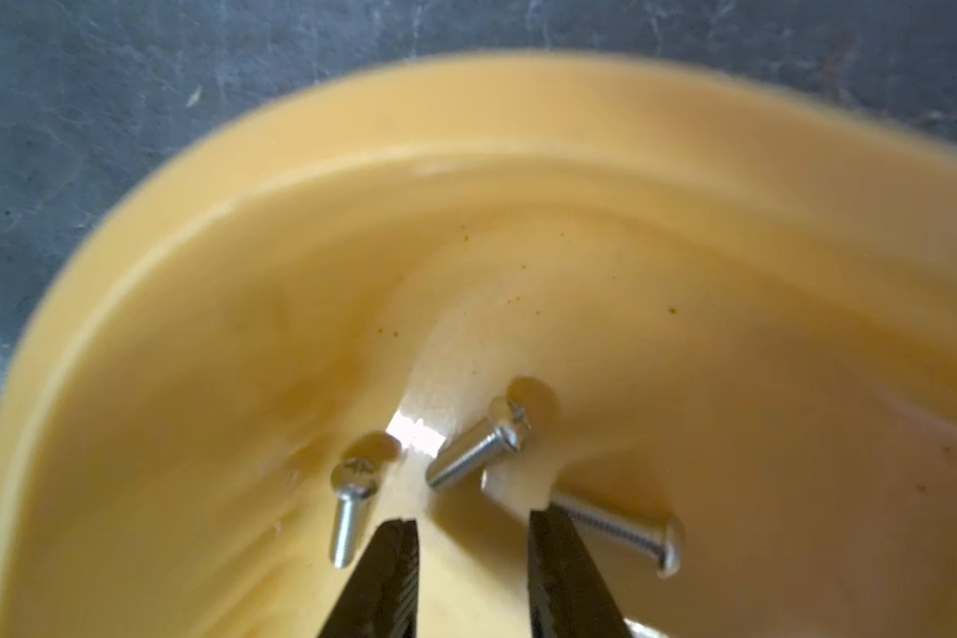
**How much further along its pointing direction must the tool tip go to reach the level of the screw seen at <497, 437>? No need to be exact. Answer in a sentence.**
That'd be 0.01 m.

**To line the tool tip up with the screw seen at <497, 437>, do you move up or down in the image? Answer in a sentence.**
Shift up, then it points at the screw seen at <497, 437>.

